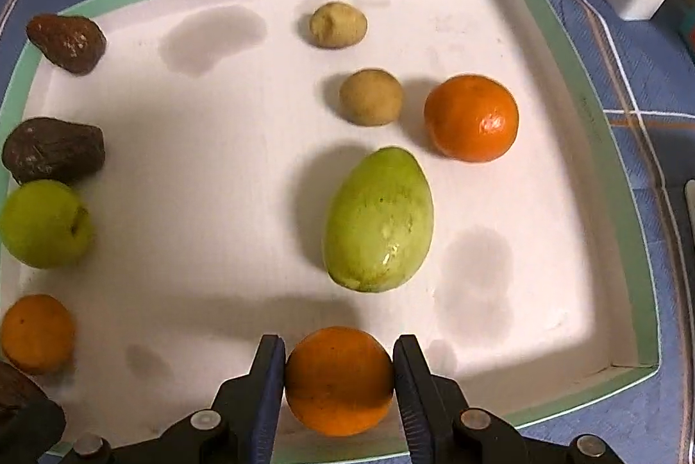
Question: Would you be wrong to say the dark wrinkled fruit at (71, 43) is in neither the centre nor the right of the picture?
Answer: No

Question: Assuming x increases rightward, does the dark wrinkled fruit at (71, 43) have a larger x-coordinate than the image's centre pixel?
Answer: No

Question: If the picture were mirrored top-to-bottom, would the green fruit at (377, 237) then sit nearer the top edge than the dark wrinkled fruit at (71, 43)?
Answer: Yes

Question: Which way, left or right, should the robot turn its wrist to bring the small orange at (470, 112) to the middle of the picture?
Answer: Right

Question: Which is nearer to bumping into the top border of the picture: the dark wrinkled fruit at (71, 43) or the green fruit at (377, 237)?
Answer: The dark wrinkled fruit

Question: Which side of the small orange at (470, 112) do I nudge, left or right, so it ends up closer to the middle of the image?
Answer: Right

